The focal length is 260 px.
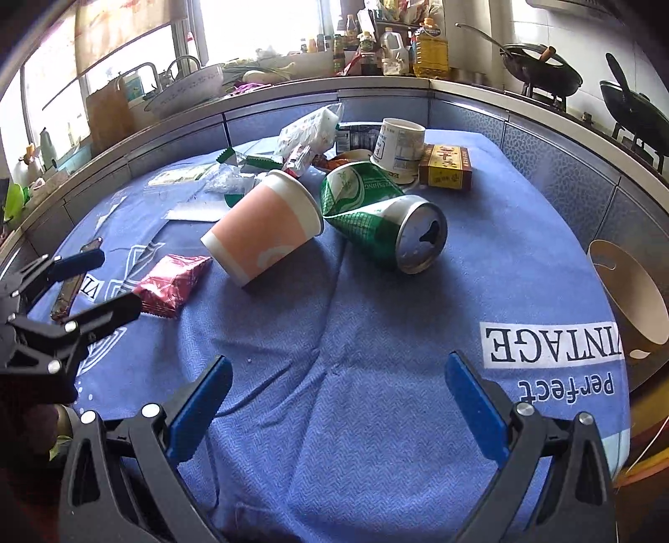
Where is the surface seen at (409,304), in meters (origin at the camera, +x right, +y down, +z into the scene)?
(0.052, 0.014, 0.180)

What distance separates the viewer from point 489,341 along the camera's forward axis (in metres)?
0.152

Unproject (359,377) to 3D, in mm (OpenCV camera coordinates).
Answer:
(14, 57, 152)

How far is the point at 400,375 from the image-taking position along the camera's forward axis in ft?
0.490

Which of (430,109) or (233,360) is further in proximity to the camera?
(430,109)

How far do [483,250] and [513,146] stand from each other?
60.8 centimetres

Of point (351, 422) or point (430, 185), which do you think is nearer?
point (351, 422)

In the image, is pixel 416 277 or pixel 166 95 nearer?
pixel 416 277

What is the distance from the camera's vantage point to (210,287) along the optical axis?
0.696ft

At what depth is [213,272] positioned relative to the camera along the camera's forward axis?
224 mm

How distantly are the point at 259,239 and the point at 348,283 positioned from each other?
75 millimetres

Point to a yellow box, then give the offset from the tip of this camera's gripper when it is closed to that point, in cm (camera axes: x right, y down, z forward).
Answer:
[445,167], offset (11.3, -16.0, 10.3)

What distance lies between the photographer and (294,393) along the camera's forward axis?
147 millimetres

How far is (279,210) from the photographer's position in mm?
180

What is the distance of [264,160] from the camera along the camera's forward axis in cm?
25.9

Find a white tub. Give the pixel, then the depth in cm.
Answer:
[397, 146], 26.1 cm

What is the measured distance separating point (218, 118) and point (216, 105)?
0.153 feet

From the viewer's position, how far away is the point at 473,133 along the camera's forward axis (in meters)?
0.420

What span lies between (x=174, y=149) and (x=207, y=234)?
75.6cm
